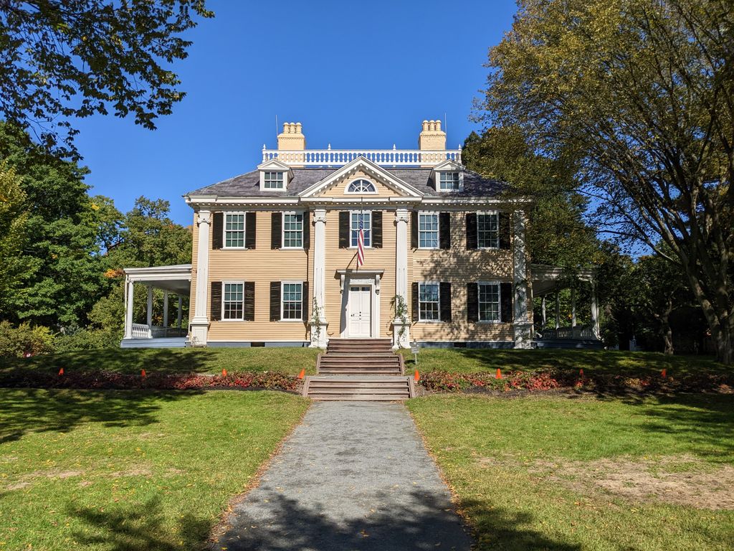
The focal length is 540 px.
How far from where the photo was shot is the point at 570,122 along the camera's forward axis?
17344 millimetres

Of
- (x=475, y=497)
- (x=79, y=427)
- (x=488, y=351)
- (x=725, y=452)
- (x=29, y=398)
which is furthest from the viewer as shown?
(x=488, y=351)

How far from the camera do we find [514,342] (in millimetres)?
24016

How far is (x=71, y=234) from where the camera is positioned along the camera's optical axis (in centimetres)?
3644

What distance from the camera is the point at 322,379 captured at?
17.3 m

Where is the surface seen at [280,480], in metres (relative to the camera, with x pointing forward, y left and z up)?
(7.43, 1.19, -2.81)

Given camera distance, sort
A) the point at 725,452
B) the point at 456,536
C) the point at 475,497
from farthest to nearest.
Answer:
the point at 725,452 → the point at 475,497 → the point at 456,536

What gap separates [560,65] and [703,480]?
1297cm

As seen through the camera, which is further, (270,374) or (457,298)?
(457,298)

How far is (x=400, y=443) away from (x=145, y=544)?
566 centimetres

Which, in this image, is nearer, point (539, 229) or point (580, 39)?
point (580, 39)

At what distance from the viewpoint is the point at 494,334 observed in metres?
24.1

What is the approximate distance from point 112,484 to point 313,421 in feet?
18.8

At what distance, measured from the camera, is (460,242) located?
24.6m

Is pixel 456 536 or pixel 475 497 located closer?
pixel 456 536

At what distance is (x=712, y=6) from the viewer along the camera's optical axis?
1400 cm

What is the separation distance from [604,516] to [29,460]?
26.8ft

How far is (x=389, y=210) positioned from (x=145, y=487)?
18.9 m

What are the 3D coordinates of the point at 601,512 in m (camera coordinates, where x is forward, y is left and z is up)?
(5.93, -2.57, -2.60)

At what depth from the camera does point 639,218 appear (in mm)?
21547

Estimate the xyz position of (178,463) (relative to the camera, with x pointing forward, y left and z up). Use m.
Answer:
(8.03, 2.79, -2.79)

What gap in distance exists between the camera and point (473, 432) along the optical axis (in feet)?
34.9

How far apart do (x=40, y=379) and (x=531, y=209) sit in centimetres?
2049
